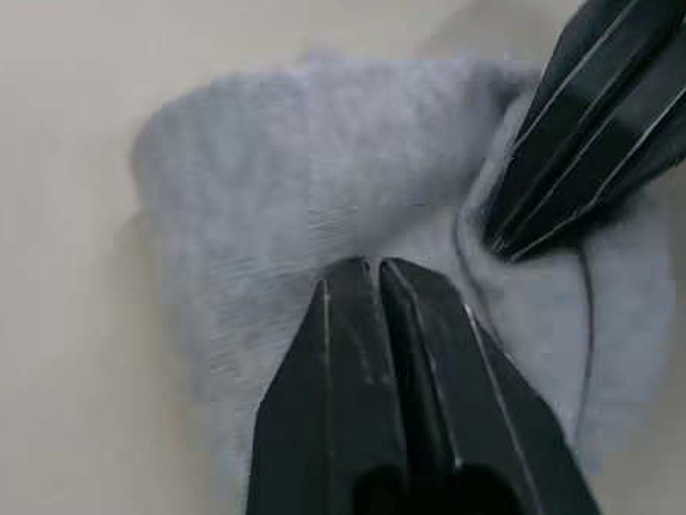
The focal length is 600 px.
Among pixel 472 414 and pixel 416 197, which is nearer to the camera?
pixel 472 414

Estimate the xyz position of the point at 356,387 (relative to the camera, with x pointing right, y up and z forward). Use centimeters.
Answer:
(0.1, -1.3, 6.2)

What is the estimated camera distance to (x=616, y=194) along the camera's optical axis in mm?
101

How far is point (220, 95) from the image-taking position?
0.337 feet

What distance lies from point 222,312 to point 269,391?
0.026m

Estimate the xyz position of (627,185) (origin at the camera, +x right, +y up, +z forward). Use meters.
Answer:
(0.046, 0.012, 0.100)

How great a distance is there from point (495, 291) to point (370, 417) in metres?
0.045

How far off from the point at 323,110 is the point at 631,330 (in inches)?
2.50

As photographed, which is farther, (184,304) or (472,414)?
(184,304)

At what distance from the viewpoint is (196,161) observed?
0.101 metres

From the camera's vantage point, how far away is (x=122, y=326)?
98 millimetres

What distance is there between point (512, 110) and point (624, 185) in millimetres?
27

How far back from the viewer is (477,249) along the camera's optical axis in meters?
0.101

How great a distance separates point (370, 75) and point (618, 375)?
6.9 cm

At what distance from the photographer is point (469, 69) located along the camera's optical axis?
0.402 ft

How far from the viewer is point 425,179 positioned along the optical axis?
107mm

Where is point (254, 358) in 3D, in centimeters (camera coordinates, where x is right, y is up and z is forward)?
(-1.3, -1.5, 8.9)

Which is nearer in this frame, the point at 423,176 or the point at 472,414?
the point at 472,414

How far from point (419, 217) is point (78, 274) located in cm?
6.0

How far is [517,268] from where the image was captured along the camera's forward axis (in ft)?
0.329

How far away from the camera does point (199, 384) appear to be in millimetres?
91
